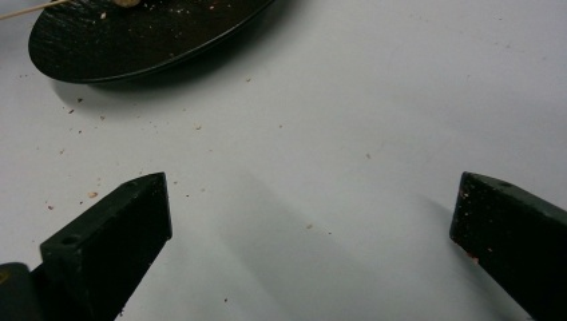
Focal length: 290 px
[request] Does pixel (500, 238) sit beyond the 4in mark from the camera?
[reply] No.
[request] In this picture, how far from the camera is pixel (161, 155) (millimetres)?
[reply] Pixel (161, 155) sits about 149mm away.
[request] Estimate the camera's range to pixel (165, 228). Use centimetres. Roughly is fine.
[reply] The depth is 9cm.
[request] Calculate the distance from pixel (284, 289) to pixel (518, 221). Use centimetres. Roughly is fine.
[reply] Approximately 7cm.
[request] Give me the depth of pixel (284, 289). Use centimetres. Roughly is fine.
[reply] Maybe 10cm.
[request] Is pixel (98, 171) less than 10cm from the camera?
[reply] No.
